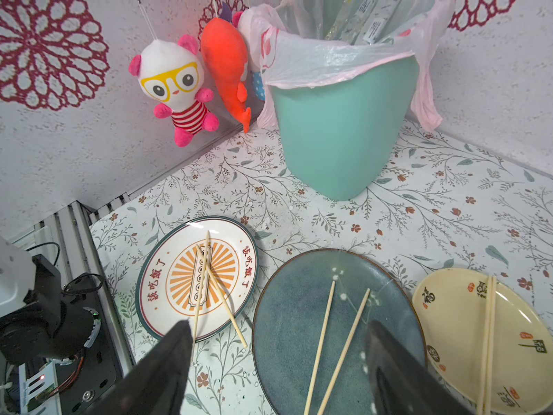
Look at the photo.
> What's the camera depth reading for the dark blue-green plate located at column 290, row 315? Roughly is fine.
33 cm
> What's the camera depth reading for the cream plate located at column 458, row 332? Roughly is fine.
30 cm
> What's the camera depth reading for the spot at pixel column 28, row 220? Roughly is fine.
51 cm
